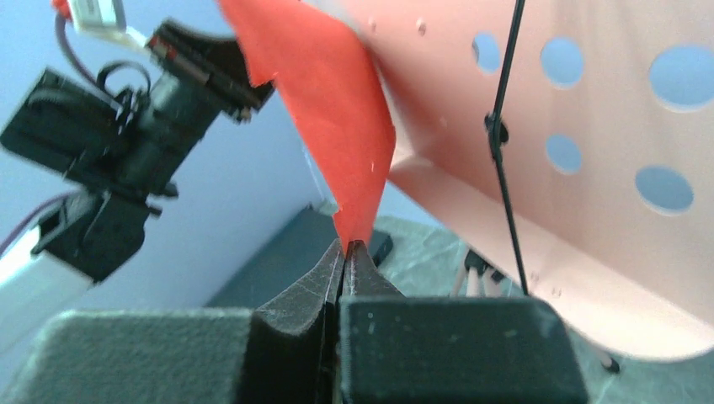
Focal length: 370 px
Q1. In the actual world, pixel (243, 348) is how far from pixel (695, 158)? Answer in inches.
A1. 6.0in

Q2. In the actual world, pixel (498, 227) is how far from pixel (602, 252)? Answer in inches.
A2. 2.3in

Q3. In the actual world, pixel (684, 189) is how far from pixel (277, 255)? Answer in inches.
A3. 32.5in

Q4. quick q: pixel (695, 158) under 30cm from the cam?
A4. yes

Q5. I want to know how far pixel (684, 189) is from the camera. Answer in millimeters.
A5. 128mm

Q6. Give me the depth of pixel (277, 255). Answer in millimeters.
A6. 876mm

